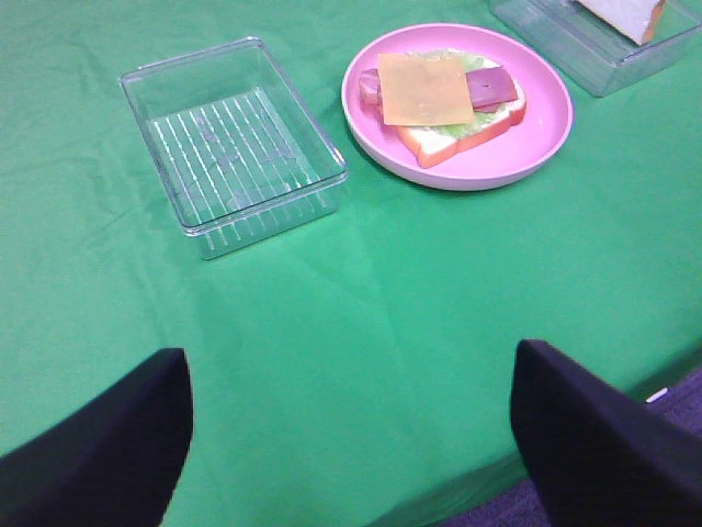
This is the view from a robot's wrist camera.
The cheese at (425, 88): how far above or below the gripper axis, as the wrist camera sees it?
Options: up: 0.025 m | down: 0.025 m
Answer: up: 0.025 m
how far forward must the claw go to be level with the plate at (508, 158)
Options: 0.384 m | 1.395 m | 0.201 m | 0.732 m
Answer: 0.384 m
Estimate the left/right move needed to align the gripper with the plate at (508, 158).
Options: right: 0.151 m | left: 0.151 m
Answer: right: 0.151 m
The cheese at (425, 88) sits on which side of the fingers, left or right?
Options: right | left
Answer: right
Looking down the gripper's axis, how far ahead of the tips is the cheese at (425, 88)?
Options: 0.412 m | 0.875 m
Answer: 0.412 m
